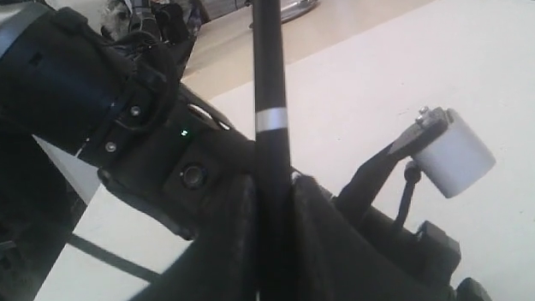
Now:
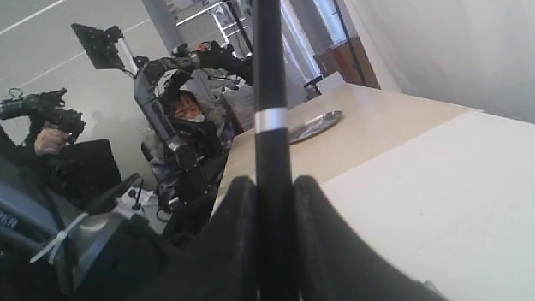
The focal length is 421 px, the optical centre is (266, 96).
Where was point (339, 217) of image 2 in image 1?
on the gripper
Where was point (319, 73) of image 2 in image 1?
out of view
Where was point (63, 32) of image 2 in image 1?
out of view
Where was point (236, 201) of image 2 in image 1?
on the gripper
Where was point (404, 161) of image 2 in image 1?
[379, 39]
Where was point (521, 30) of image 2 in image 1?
out of view
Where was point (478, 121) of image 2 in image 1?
[461, 2]
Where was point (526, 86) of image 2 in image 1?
out of view
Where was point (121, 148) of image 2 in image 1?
hidden
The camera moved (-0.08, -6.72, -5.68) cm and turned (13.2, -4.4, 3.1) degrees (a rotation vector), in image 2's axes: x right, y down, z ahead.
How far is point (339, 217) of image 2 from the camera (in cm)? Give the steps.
In image 1: it moves with the camera, so can't triangulate
Depth by eye ≈ 9.0 cm
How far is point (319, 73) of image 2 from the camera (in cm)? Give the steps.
In image 1: out of view, so can't triangulate
Depth by eye ≈ 381.2 cm
